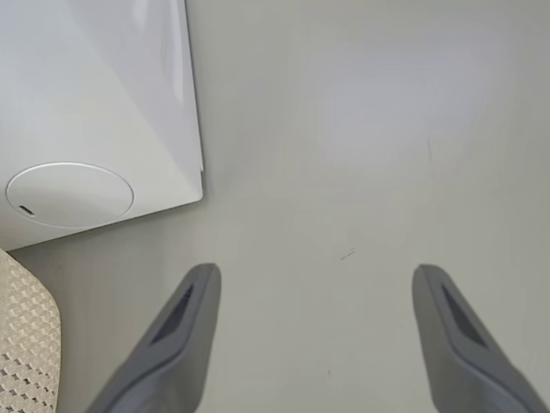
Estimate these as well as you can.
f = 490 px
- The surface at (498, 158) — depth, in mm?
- 468 millimeters
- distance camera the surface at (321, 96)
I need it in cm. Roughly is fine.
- 56 centimeters
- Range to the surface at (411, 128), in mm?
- 509 millimeters
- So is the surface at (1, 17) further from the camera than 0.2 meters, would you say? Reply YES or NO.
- YES
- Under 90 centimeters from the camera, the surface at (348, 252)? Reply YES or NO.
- YES
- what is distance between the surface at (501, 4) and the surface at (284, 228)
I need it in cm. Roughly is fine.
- 38 centimeters
